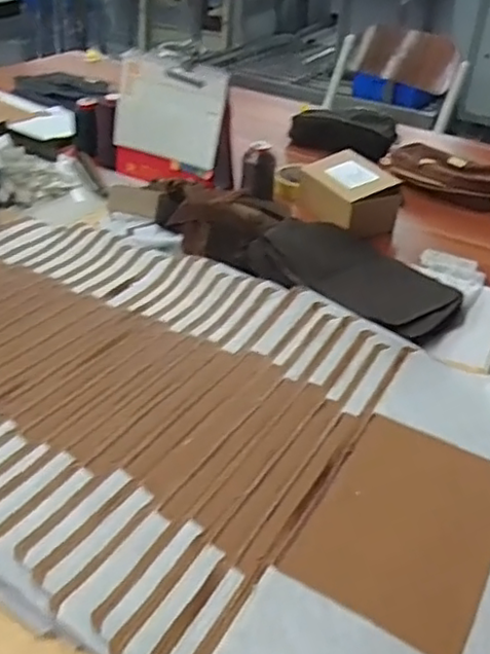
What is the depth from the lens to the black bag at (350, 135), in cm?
123.7
